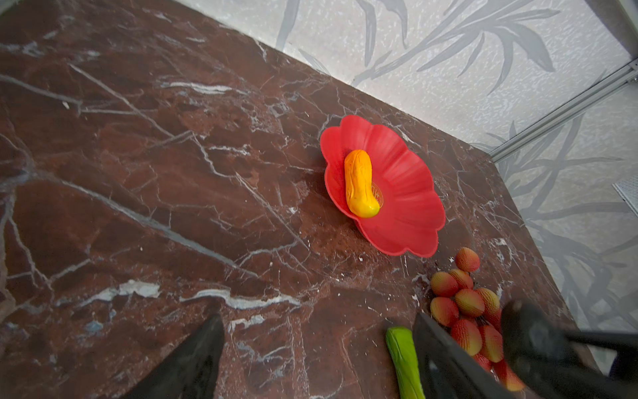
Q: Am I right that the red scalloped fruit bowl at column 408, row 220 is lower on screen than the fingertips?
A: no
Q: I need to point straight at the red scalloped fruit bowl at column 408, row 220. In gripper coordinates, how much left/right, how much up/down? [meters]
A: right: 0.170 meters, down: 0.129 meters
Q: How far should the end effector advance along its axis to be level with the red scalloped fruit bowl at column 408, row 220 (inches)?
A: 11.2 inches
